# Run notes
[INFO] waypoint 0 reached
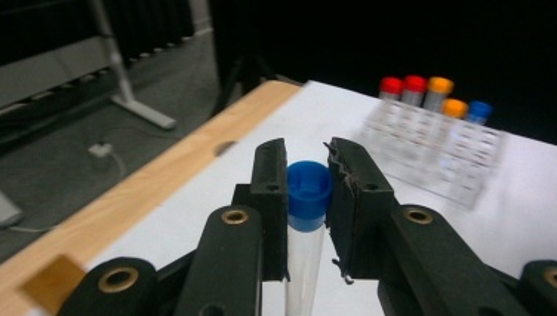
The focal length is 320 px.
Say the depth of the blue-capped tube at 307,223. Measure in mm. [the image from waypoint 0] 95 millimetres.
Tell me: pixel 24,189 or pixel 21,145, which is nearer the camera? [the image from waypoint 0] Pixel 24,189.
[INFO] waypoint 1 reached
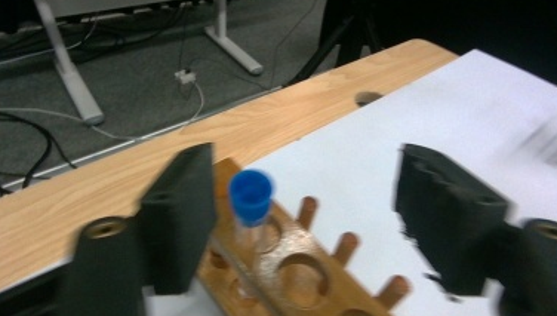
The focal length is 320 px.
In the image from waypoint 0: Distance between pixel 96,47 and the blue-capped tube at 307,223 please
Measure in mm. 1797 millimetres.
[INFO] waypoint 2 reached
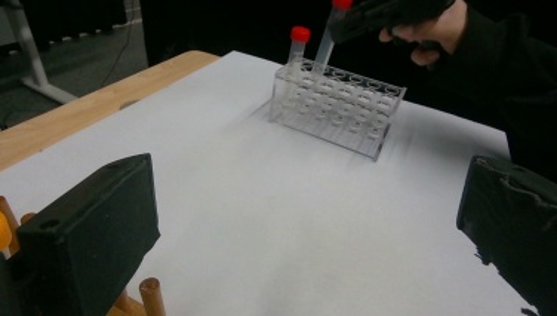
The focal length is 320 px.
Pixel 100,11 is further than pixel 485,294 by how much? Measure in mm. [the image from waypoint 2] 1924 millimetres.
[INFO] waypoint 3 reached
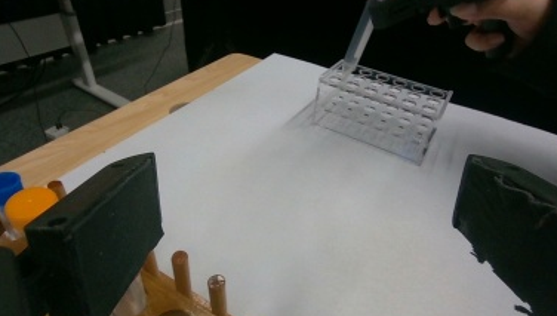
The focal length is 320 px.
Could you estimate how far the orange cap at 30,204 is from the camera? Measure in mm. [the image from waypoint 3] 150 millimetres.
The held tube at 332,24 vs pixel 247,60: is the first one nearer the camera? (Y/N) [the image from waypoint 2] Y.
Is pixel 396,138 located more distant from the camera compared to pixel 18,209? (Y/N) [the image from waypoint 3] Y.
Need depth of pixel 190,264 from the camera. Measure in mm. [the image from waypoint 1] 77 millimetres.
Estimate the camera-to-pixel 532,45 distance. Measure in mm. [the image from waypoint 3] 306 millimetres.
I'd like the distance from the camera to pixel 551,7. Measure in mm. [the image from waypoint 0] 734 millimetres.
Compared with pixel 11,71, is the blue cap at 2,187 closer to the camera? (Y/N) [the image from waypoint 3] Y.
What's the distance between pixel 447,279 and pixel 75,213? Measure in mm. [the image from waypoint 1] 273 millimetres.
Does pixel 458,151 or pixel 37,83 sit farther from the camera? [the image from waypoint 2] Pixel 37,83.
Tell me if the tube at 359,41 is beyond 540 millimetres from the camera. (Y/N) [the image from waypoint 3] N.
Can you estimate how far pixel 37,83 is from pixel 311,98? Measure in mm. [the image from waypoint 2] 1676 millimetres.
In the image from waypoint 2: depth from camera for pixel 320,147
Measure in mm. 413 millimetres.
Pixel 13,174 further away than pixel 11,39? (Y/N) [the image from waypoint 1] N.
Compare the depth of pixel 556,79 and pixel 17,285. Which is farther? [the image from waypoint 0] Pixel 556,79.
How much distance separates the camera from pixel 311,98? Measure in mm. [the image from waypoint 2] 415 millimetres.
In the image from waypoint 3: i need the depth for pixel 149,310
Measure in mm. 158 millimetres.
